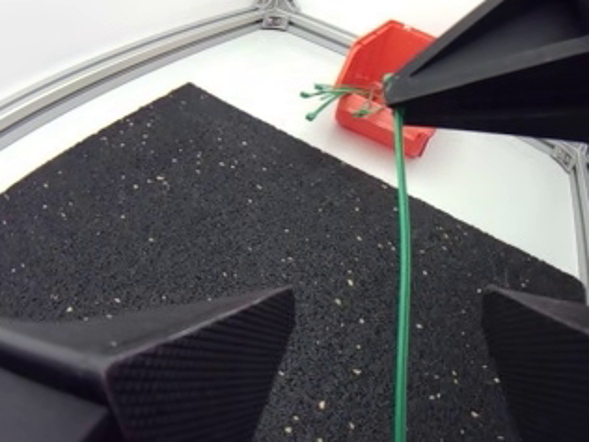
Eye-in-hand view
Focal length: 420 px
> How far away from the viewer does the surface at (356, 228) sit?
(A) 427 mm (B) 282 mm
(A) 427 mm
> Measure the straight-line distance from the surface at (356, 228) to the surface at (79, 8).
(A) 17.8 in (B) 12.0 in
(A) 17.8 in
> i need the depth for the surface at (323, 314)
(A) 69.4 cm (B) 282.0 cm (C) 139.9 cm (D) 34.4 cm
(D) 34.4 cm
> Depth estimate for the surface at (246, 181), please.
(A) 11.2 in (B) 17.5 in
(B) 17.5 in
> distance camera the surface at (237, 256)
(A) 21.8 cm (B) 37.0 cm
(B) 37.0 cm
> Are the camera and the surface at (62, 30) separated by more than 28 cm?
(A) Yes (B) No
(A) Yes
